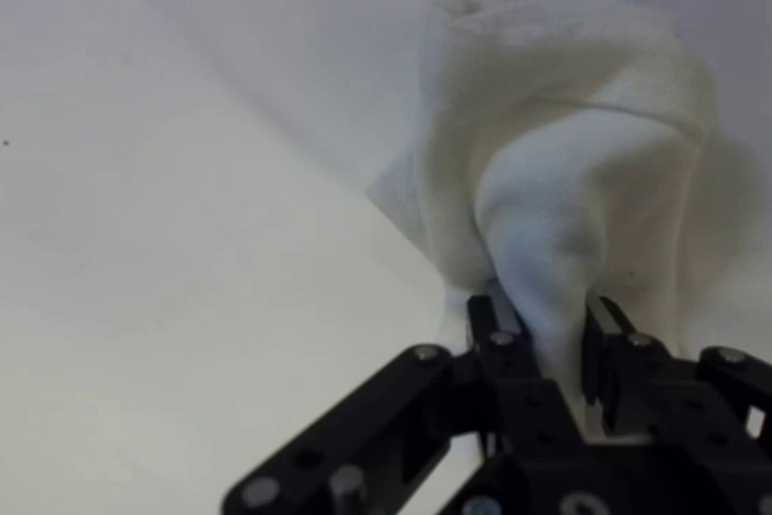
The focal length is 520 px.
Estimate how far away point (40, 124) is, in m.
0.205
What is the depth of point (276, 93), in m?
0.185
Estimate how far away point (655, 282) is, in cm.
17.3
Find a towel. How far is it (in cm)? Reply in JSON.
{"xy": [530, 190], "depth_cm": 14.8}
